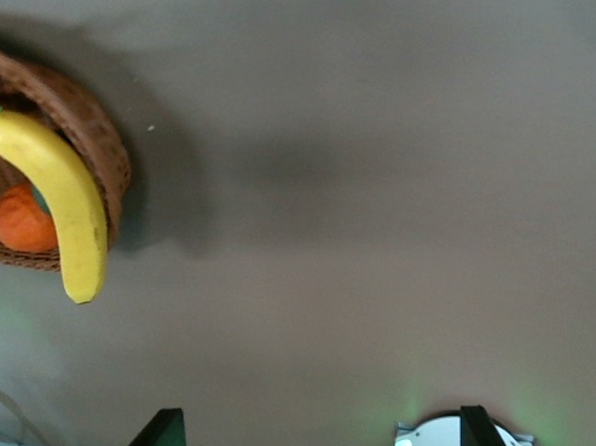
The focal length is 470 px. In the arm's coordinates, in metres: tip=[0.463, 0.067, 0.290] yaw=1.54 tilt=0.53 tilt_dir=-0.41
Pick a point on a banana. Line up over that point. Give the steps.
Banana: pixel (13, 135)
Going straight down, the gripper lands at: (409, 121)
Offset right in the picture ≈ -0.295 m
Offset up in the picture ≈ 0.008 m, ignoring height (the point only appears below the landing spot because of the viewpoint)
Picture right, in the arm's axes = (cos(yaw), sin(yaw)) = (cos(1.54), sin(1.54)) = (0.031, 1.000)
Picture up, in the arm's axes = (-sin(yaw), cos(yaw)) = (-1.000, 0.031)
Move = offset right × picture right + offset up × picture up = -0.295 × (0.031, 1.000) + 0.008 × (-1.000, 0.031) = (-0.017, -0.295) m
New position = tip + move = (0.463, 0.067) + (-0.017, -0.295) = (0.446, -0.228) m
Length of the move = √((-0.017)² + (-0.295)²) = 0.295 m
Lined up already (within 0.02 m)? 0.295 ≥ 0.02, so no
